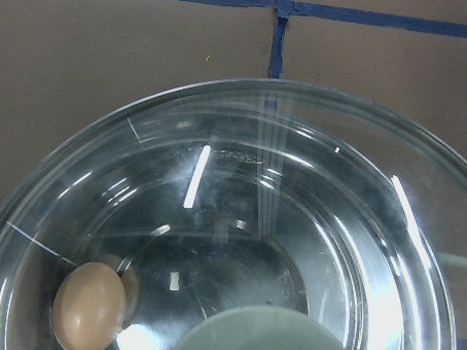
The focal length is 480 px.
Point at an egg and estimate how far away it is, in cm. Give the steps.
Location: (87, 317)
Edge pixels: (51, 309), (123, 309)
Apparent size = 123 - 51 = 72 px
Physical size ~ 4.3 cm
Distance = focal length * physical size / apparent size = 480 * 4.3 / 72 = 28.7 cm
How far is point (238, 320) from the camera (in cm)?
16.8
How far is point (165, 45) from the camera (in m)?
0.355
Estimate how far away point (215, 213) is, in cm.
29.4
